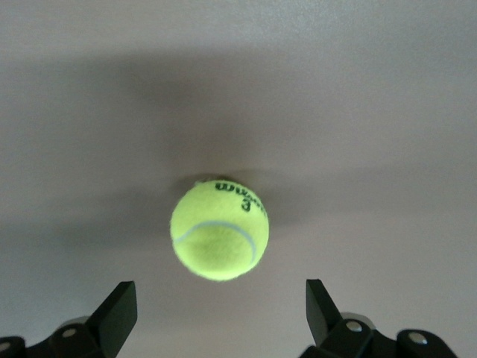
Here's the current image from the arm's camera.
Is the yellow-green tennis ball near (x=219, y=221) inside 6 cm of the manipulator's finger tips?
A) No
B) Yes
B

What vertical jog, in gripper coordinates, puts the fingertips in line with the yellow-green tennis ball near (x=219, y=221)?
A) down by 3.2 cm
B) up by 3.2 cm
B

